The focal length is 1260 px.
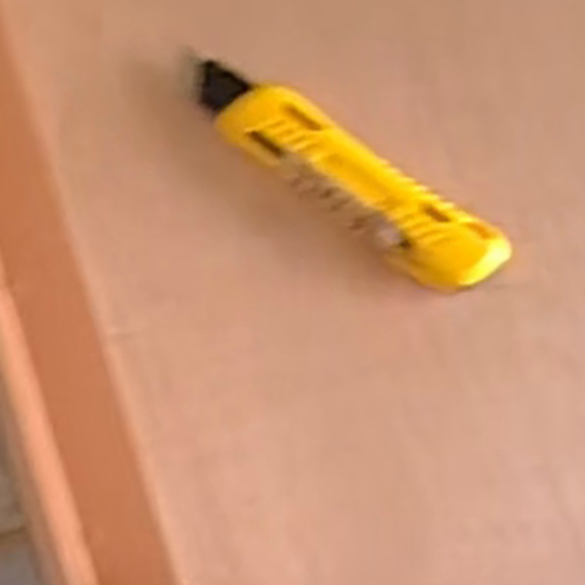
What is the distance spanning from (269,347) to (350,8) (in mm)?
153

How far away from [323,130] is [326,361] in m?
0.096

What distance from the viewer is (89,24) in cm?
55.5

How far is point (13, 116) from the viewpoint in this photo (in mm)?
545

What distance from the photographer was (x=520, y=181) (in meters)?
0.549

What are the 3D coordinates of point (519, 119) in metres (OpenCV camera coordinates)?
(0.098, -0.075, 0.556)

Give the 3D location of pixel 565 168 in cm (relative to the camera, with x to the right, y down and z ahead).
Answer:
(11.8, -5.3, 55.2)

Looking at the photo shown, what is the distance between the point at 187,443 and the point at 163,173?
0.115 m

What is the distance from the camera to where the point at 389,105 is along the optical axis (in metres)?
0.553

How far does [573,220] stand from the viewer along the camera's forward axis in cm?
54.6

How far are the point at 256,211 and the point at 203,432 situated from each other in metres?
0.096

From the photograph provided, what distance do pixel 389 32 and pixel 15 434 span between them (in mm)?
237

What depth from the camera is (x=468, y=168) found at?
1.798 ft

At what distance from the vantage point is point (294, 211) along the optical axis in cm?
53.6

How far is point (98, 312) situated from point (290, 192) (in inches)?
3.75

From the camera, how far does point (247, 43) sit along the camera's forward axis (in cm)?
55.3

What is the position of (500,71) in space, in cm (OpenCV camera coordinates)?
(9.1, -9.5, 56.0)

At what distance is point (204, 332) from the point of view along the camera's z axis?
0.534 metres
